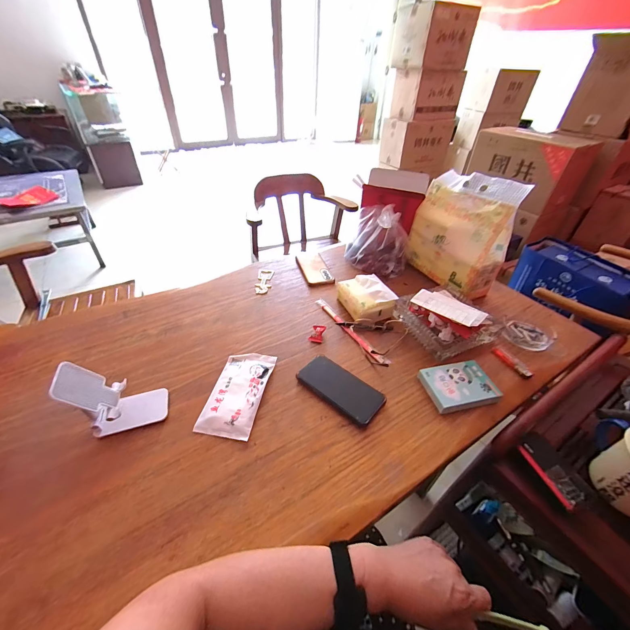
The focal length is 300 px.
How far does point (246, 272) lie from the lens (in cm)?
83.7

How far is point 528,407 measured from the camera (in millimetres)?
546

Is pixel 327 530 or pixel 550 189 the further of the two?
pixel 550 189

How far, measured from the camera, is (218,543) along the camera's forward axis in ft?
1.22

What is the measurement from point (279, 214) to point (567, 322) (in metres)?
1.27

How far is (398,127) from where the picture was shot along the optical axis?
2098 mm

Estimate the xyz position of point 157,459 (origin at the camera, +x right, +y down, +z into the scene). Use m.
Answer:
(-0.239, 0.219, 0.449)

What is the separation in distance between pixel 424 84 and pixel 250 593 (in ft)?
8.52

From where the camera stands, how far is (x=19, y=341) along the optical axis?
61.9cm

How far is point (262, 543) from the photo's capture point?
1.231 feet

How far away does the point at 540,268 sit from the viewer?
1.04 meters

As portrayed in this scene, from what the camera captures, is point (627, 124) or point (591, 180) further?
point (591, 180)

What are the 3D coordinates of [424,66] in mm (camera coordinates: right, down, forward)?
(706, -1598, 1903)

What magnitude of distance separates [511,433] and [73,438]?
720mm

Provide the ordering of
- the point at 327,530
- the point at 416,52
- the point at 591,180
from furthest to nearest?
1. the point at 416,52
2. the point at 591,180
3. the point at 327,530

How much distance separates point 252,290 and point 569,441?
2.489ft

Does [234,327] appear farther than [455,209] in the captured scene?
No

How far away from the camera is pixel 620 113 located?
137.5 centimetres

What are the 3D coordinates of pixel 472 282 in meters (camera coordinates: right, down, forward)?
(0.390, -0.080, 0.731)

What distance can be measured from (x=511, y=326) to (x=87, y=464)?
2.803 feet

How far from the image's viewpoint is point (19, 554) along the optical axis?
0.36m

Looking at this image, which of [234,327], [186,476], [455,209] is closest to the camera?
[186,476]

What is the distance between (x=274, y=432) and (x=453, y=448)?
29.0cm
